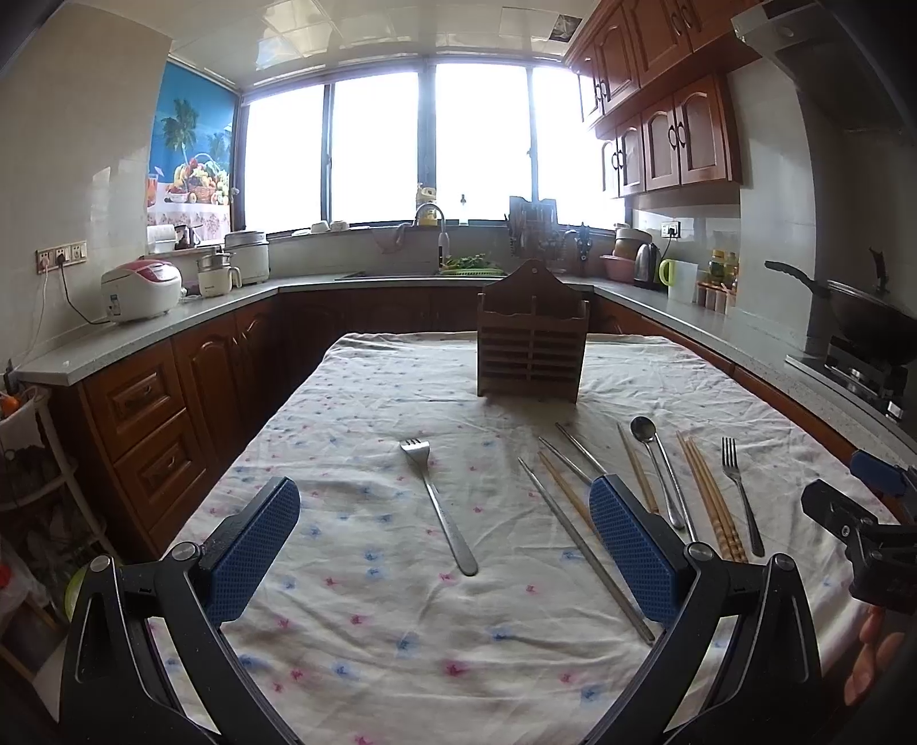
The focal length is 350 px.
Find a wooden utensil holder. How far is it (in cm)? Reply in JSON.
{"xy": [533, 321], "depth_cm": 43.8}
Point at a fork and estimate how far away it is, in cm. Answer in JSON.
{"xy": [418, 451], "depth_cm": 34.1}
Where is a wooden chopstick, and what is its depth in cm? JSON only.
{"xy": [631, 456], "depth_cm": 33.1}
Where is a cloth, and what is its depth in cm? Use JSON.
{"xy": [364, 635], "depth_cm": 16.5}
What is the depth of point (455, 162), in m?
1.911
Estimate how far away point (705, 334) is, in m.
0.653
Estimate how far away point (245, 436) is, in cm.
126.6
